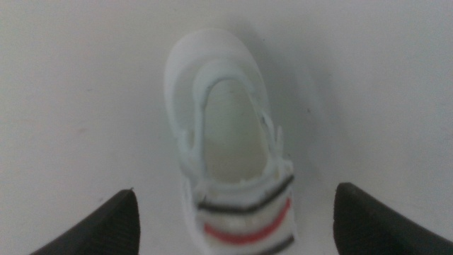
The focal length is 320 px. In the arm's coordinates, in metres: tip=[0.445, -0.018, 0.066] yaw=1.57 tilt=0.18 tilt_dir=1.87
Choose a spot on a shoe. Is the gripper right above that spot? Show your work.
Shoe: pixel (230, 142)
Where the gripper would land: (220, 156)
Gap right in the picture ~ 0.005 m
Gap up in the picture ~ 0.007 m
Picture right, in the arm's axes = (cos(yaw), sin(yaw)) = (cos(1.57), sin(1.57)) = (0.001, 1.000)
Picture up, in the arm's axes = (-sin(yaw), cos(yaw)) = (-1.000, 0.001)
Move = gap right * picture right + gap up * picture up = 0.005 * (0.001, 1.000) + 0.007 * (-1.000, 0.001) = (-0.007, 0.005) m
Target = tip + move = (0.445, -0.018) + (-0.007, 0.005) = (0.438, -0.013) m
Length of the move = sqrt((-0.007)**2 + 0.005**2) = 0.009 m
Lined up (within 0.02 m)? 0.009 < 0.02, so yes
